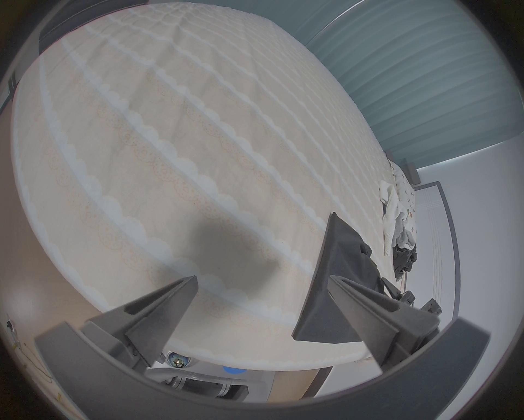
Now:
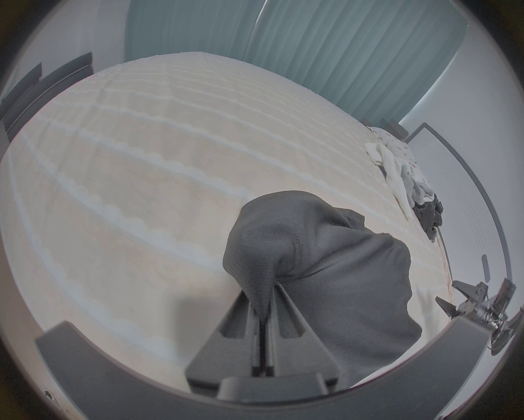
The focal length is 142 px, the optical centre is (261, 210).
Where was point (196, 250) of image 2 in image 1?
[270, 233]
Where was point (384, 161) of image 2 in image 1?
[389, 201]
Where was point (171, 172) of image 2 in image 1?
[258, 164]
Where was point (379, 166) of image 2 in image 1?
[383, 203]
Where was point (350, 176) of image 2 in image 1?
[360, 207]
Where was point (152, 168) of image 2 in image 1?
[244, 155]
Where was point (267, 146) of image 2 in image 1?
[319, 164]
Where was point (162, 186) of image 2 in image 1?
[252, 175]
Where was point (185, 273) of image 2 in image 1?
[262, 247]
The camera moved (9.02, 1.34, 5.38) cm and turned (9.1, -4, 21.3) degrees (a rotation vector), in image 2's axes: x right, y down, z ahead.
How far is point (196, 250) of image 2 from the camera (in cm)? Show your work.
Same point in image 1: (270, 233)
Lens distortion: too large to triangulate
Estimated depth ≈ 10.8 cm
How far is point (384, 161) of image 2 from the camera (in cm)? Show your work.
Same point in image 1: (389, 201)
Lens distortion: too large to triangulate
Estimated depth ≈ 38.9 cm
